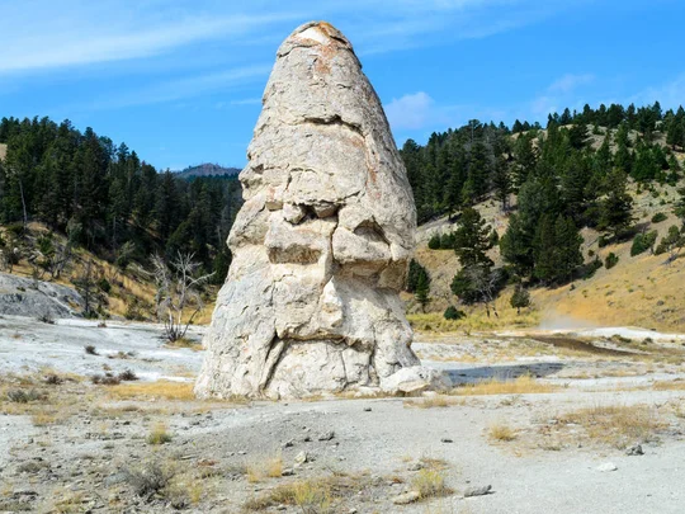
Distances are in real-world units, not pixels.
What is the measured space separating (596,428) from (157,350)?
77.9 feet

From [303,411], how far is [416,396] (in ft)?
12.6

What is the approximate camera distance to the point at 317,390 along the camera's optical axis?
16.8m

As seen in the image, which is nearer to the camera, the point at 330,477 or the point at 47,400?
the point at 330,477

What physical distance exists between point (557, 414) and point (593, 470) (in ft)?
12.2

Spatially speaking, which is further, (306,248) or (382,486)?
(306,248)

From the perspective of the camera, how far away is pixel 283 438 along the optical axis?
1107cm

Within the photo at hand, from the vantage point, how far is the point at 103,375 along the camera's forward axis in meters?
22.5

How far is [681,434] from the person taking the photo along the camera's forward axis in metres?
10.2

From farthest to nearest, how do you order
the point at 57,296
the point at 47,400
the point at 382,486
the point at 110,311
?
1. the point at 110,311
2. the point at 57,296
3. the point at 47,400
4. the point at 382,486

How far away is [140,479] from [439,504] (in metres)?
3.70

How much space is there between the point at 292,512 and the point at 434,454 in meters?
2.97

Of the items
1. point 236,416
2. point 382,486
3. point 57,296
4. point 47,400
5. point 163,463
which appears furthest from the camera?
point 57,296

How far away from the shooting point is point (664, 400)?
1336 cm

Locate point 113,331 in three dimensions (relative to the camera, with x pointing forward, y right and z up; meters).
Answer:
(36.13, -12.29, -4.02)

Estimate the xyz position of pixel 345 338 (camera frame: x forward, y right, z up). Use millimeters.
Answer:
(17532, 82, -2109)

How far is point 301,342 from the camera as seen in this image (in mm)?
17820

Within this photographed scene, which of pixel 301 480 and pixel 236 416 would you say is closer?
pixel 301 480

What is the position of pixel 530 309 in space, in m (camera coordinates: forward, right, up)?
(72.59, 20.22, -5.58)

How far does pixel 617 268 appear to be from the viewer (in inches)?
2836

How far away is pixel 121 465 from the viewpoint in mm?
9789

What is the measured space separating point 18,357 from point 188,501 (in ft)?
59.4

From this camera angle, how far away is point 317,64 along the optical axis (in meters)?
19.7
